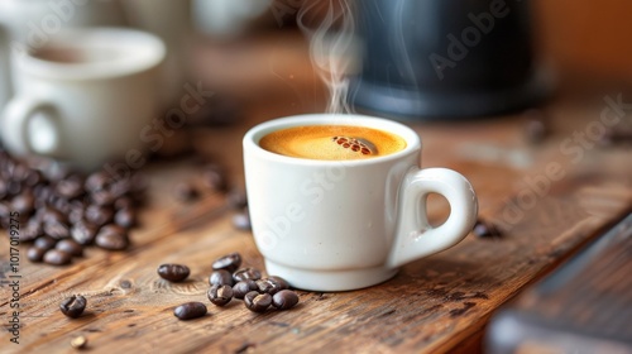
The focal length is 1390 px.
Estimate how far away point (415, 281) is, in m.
0.524
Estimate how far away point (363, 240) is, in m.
0.507
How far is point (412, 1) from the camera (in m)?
0.682
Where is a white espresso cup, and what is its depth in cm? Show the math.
Location: (349, 207)
Endpoints: (248, 202), (475, 215)
Apparent size = √((475 − 248)² + (215 − 202)²) = 227 px
Actual size ≈ 8.3 cm
Depth = focal length × actual size / apparent size = 1390 × 8.3 / 227 = 50.8 cm
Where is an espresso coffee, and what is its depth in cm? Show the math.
Location: (333, 142)
Endpoints: (259, 142), (405, 143)
Apparent size = √((405 − 259)² + (143 − 142)²) = 146 px
Actual size ≈ 5.4 cm
Depth = focal length × actual size / apparent size = 1390 × 5.4 / 146 = 51.4 cm
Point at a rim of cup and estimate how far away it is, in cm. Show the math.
Location: (330, 120)
Endpoints: (244, 137), (419, 135)
Apparent size = √((419 − 244)² + (137 − 135)²) = 175 px
Actual size ≈ 6.6 cm
Depth = focal length × actual size / apparent size = 1390 × 6.6 / 175 = 52.4 cm
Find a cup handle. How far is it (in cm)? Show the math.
Location: (416, 214)
Endpoints: (396, 267), (459, 173)
Apparent size = √((459 − 396)² + (267 − 173)²) = 113 px
Actual size ≈ 4.1 cm
Depth = focal length × actual size / apparent size = 1390 × 4.1 / 113 = 50.4 cm
